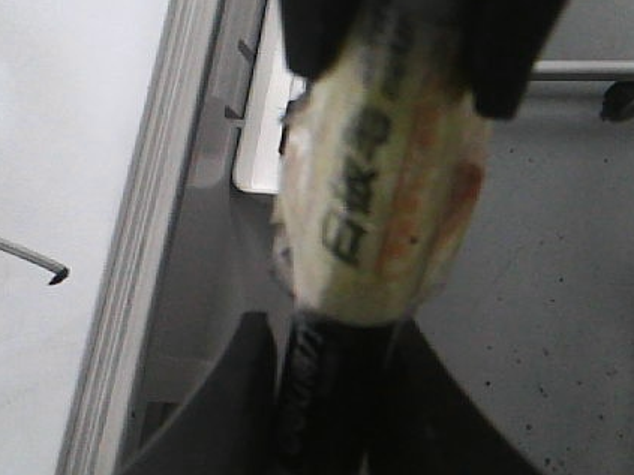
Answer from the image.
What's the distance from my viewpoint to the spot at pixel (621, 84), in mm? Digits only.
1004
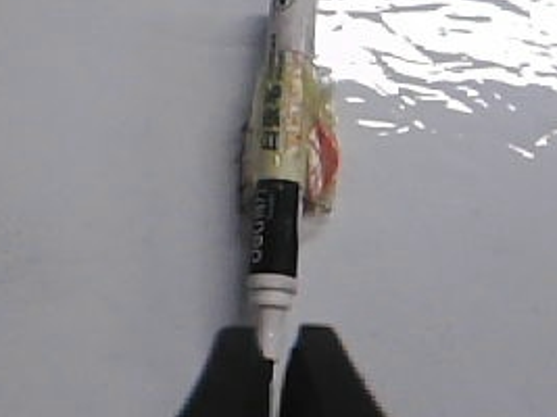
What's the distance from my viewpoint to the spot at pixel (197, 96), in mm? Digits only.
334
